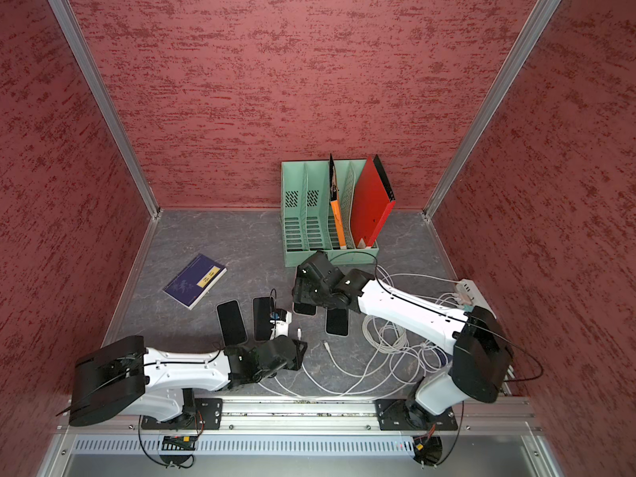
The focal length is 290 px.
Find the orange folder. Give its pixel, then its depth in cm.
(333, 181), 90.1 cm
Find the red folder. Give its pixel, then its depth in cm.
(369, 201), 99.9 cm
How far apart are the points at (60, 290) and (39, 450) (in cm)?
37.1
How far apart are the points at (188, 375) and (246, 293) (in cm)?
48.8
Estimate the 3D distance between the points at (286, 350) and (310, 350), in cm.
28.2
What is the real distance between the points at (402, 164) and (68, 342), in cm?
121.8
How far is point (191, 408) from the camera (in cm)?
65.4
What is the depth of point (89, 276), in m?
0.849
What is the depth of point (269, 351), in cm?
59.8
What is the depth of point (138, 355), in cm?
47.3
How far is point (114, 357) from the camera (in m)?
0.455
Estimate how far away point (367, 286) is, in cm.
57.8
